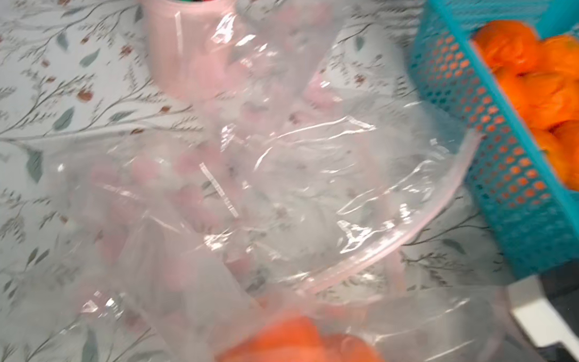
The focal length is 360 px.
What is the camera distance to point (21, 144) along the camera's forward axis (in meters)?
0.318

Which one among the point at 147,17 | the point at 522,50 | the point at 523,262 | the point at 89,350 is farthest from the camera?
the point at 522,50

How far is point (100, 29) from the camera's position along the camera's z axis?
40.3 centimetres

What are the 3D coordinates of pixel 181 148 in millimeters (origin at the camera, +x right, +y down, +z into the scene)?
(-111, -31, 356)

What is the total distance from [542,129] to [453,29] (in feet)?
0.429

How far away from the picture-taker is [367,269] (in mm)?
343

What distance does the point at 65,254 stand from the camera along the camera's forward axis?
286mm

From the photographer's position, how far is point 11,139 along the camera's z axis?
12.54 inches

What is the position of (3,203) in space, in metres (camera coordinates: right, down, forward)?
(-0.255, 0.019, 0.291)

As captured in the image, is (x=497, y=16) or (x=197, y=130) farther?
(x=497, y=16)

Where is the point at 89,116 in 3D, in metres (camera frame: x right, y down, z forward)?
(-0.207, -0.062, 0.348)

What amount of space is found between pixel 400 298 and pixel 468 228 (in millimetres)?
116

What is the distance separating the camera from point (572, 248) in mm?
298

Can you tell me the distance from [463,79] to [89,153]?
37.2cm

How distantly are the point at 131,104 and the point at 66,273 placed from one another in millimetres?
174

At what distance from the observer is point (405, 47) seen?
501mm

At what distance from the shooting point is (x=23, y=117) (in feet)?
1.088

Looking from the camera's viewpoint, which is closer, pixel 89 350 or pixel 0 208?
pixel 89 350

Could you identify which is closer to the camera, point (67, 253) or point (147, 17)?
point (67, 253)

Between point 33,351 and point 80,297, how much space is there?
46 millimetres

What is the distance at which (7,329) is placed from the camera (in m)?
0.252

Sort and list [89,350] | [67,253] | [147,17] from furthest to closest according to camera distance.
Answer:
1. [147,17]
2. [67,253]
3. [89,350]

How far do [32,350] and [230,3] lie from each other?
0.307 metres
